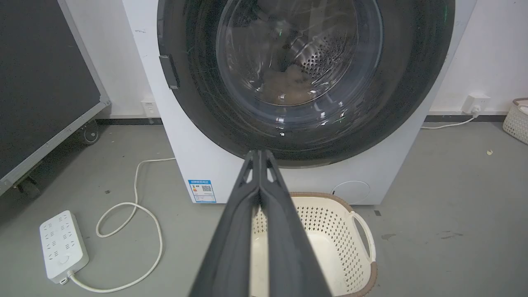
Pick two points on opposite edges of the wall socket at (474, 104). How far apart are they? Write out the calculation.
Physical size: about 11.0 cm
Edges: (470, 114), (481, 93)
Size in pixels = sqrt((481 - 470)^2 + (114 - 93)^2) = 24 px
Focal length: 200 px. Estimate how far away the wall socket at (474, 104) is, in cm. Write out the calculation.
Distance = focal length * physical size / size in pixels = 200 * 11.0 / 24 = 91.7 cm
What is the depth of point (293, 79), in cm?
44.4
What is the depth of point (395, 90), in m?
0.354
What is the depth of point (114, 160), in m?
0.905
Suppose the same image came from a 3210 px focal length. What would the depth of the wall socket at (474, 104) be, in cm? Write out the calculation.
Distance = focal length * physical size / size in pixels = 3210 * 11.0 / 24 = 1471.2 cm
